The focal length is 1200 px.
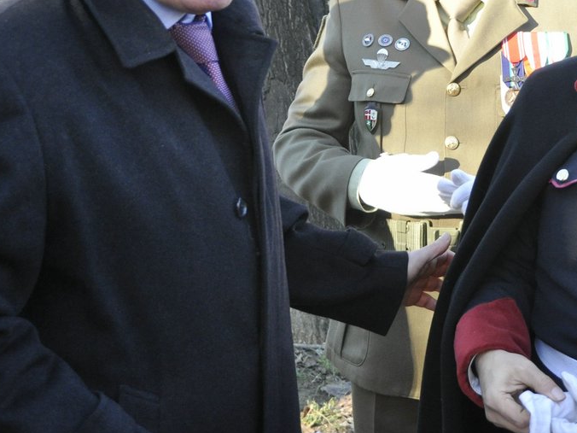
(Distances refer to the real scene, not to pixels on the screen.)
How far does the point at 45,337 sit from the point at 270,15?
10.2ft

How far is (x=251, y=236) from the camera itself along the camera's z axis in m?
2.55

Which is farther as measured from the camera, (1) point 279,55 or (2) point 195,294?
(1) point 279,55

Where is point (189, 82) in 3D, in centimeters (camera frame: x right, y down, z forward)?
(-20, -27, 245)

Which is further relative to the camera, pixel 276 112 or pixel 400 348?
pixel 276 112

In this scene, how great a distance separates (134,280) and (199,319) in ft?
0.55

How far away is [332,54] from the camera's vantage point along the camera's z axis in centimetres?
381

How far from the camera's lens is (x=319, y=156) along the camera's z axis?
366 cm

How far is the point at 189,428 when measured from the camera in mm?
2482

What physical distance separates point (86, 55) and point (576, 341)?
1.22 metres

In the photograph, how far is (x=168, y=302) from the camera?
2.40 meters

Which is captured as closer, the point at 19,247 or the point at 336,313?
the point at 19,247

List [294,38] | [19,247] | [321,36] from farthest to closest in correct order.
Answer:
[294,38] → [321,36] → [19,247]

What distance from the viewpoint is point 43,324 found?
2.36m

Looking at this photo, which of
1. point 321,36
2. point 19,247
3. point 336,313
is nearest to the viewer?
point 19,247

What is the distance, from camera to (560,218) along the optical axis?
8.93ft

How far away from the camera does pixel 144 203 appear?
2.36m

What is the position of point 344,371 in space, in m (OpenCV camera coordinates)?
(0.18, 0.48, 3.79)

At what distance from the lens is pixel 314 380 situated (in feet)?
18.3

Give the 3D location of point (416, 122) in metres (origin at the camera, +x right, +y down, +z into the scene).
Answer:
(0.39, -0.29, 3.66)

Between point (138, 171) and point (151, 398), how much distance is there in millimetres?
440

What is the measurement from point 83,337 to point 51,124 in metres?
0.41

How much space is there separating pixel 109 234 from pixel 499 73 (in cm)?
168
